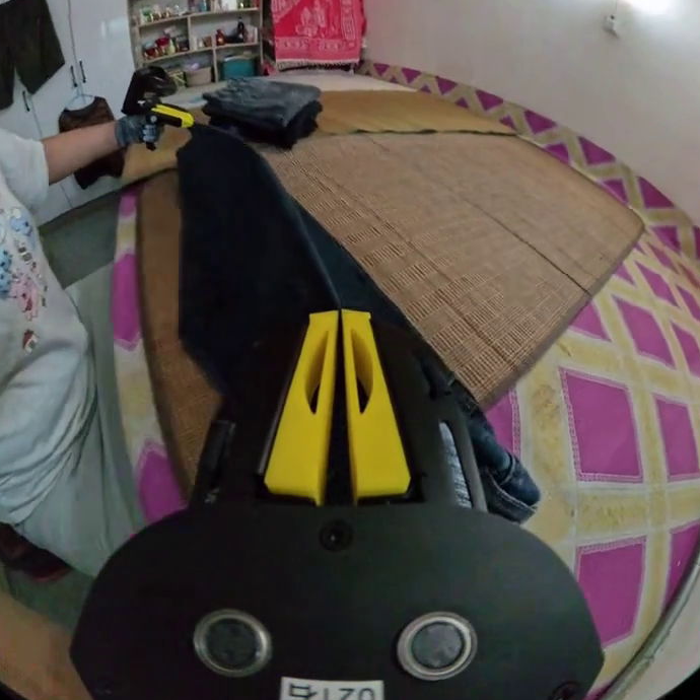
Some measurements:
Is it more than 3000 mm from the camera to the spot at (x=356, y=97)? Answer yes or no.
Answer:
No
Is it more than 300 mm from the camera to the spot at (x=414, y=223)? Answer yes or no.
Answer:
Yes
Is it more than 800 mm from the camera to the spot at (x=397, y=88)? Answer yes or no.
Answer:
Yes
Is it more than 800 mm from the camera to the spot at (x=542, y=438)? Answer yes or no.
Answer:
No
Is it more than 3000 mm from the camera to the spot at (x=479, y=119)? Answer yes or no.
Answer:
No
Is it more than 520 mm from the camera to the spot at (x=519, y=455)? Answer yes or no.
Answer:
No
